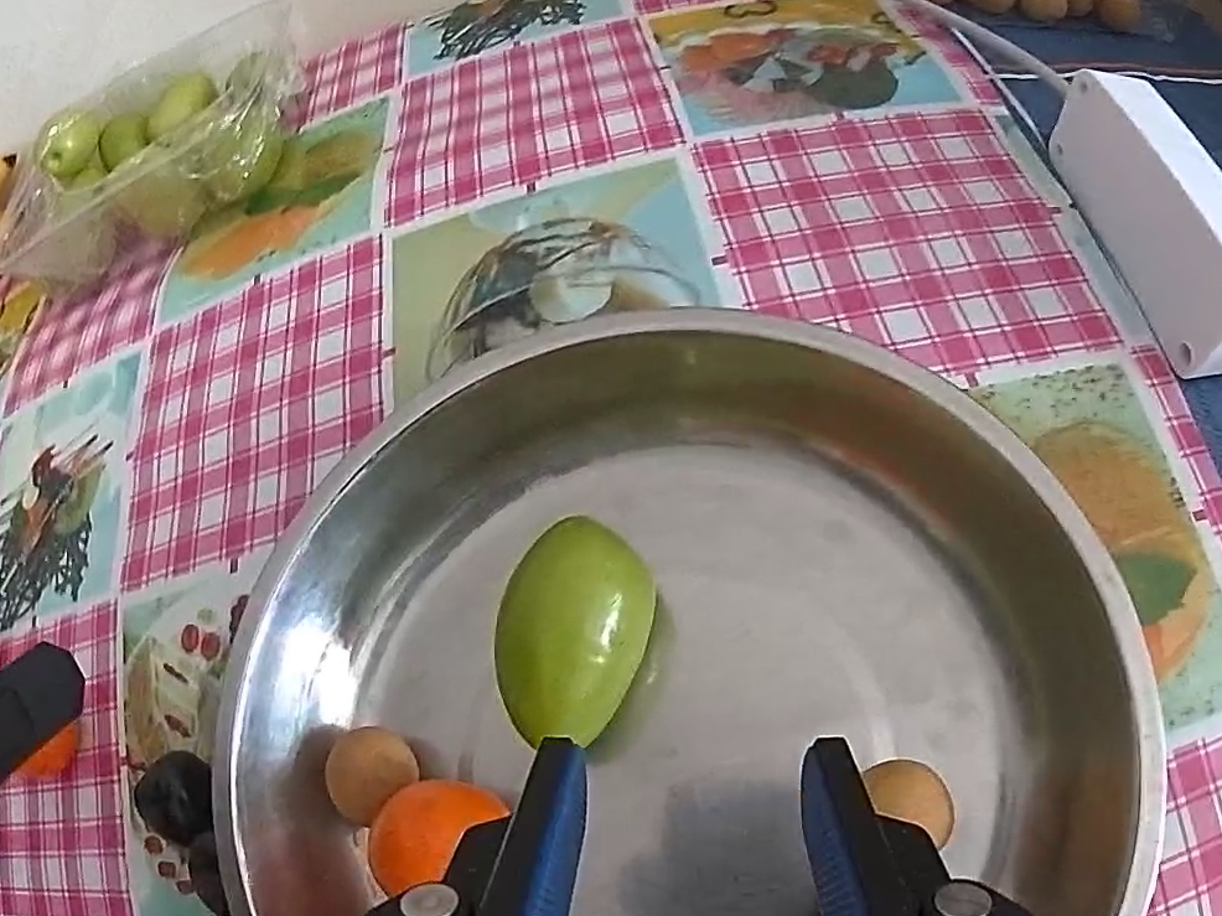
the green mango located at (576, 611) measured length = 0.054 metres
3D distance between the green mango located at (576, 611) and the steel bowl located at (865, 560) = 0.079 metres
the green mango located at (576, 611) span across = 0.035 metres
